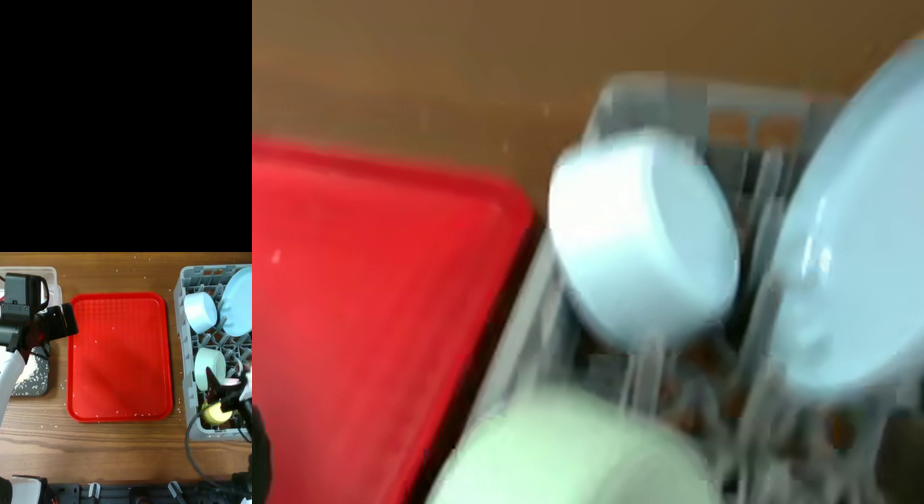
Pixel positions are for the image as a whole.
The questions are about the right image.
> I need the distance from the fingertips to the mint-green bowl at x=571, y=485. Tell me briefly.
It measures 0.093 metres.
